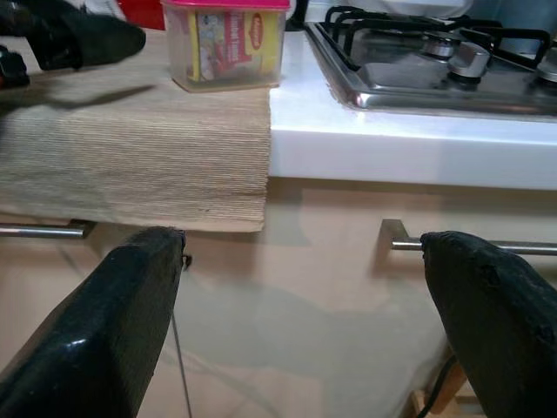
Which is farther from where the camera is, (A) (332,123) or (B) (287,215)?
(B) (287,215)

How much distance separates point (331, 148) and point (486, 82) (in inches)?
6.64

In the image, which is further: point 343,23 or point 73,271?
point 343,23

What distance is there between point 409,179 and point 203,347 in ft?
0.90

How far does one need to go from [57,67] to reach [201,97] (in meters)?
0.09

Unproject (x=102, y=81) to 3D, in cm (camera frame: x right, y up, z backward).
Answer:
(-13.7, 9.7, -27.8)

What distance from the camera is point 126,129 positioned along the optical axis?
21.8cm

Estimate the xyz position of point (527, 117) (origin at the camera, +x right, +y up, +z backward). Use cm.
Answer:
(19.8, 6.8, -27.2)

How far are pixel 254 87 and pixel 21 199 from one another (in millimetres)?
189

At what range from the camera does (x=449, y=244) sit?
0.287 ft

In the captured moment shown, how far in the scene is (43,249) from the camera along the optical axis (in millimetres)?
296

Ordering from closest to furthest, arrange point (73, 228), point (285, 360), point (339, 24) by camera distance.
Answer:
point (73, 228)
point (285, 360)
point (339, 24)

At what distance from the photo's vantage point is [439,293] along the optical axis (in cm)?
9.3

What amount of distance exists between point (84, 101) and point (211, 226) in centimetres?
12.2

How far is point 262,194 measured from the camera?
0.23m

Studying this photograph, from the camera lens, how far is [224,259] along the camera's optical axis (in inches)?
12.01

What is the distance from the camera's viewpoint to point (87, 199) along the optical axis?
23.5 centimetres

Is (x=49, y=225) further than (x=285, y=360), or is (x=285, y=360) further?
(x=285, y=360)

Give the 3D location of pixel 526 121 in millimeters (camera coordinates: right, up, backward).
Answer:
(197, 64, -270)

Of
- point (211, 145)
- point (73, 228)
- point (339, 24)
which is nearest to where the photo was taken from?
point (211, 145)

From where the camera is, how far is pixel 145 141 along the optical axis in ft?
0.72

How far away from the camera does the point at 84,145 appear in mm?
219

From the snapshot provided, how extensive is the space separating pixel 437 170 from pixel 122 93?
0.760 feet
